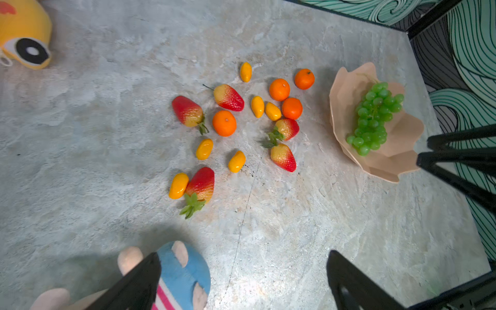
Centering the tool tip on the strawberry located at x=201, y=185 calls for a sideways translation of 2.5 inches to the left.
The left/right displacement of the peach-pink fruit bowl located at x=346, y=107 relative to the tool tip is 9.6 inches to the right.
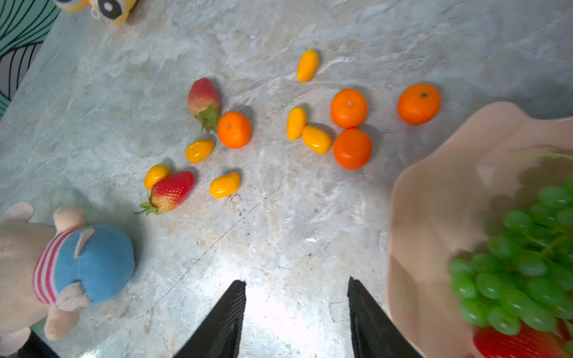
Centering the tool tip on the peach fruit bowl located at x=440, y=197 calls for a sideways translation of 5.9 inches to the right.
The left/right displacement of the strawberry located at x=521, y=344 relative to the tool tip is 6.9 inches to the right.
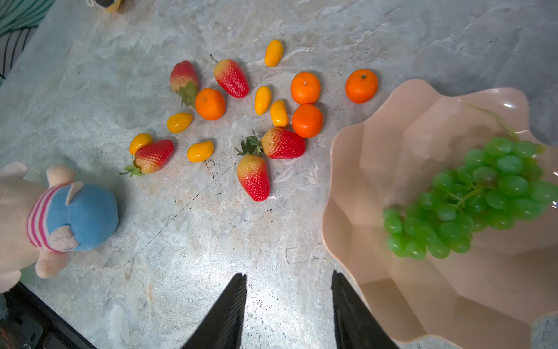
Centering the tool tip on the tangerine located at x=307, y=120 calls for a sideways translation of 1.1 inches to the right.
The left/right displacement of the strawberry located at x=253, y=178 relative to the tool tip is 1.6 inches to the left.
